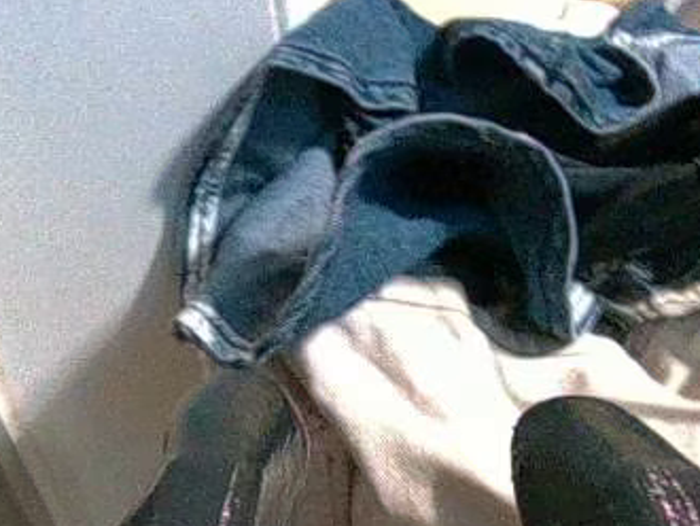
**Work out how far the spot at pixel (85, 130) is from the camera's viewpoint. I need it in mm.**
271mm

**please estimate depth for the spot at pixel (474, 501)
I need it in mm.**
222mm

**For this image, is the camera closer to the spot at pixel (56, 351) or not, when compared with the spot at pixel (416, 62)?**
no

**how far apart the spot at pixel (474, 501) and the spot at pixel (56, 351)
I need it in mm.**
174mm

